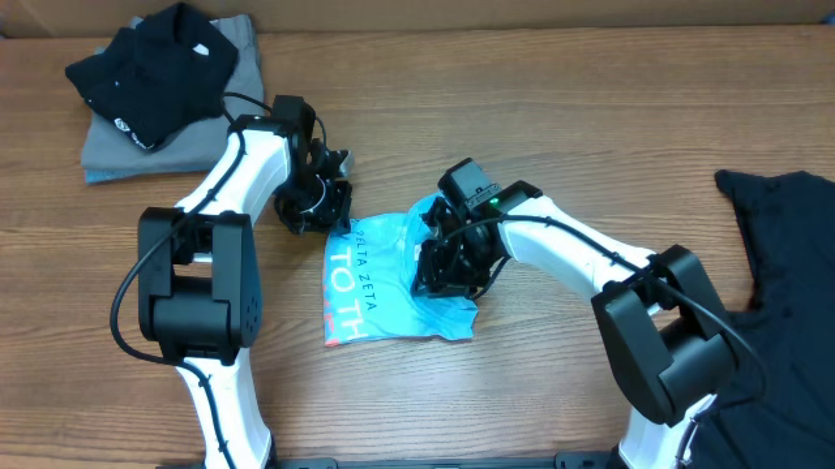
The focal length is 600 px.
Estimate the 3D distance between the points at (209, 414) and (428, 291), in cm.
32.9
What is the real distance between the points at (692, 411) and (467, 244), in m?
0.329
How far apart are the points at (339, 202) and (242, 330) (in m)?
0.343
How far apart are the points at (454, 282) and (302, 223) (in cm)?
23.5
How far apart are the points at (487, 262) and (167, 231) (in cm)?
40.8
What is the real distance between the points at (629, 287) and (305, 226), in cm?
49.2
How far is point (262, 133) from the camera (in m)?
0.668
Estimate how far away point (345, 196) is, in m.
0.837
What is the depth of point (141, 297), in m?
0.517
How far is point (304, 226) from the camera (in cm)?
85.2
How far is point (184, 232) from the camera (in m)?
0.538
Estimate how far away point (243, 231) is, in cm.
50.6
